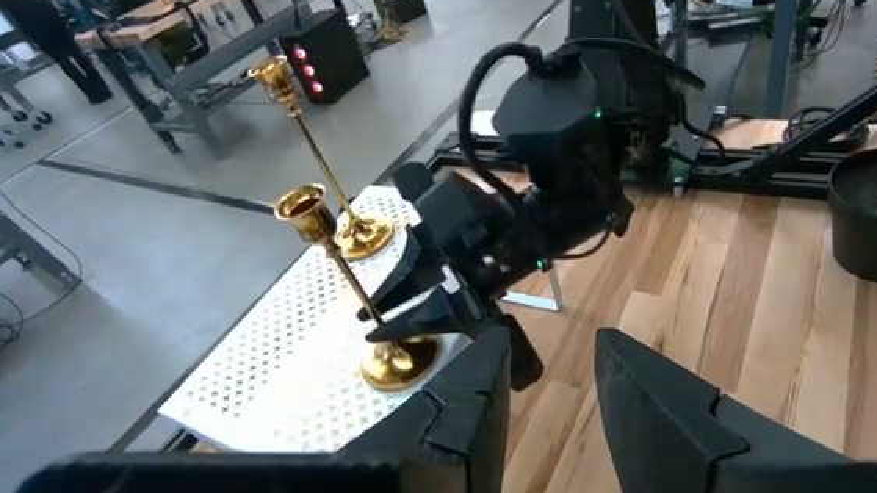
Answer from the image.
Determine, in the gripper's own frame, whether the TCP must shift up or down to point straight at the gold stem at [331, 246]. In gripper coordinates, pointing straight at the gold stem at [331, 246] requires the gripper to move down.
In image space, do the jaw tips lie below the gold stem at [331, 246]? Yes.
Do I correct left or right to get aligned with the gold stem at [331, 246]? Relative to the end effector, the gold stem at [331, 246] falls on the left.
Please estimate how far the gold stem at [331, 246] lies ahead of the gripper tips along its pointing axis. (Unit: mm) Counting only the direction the gripper points, the gold stem at [331, 246] is ahead of the jaw tips by 234 millimetres.
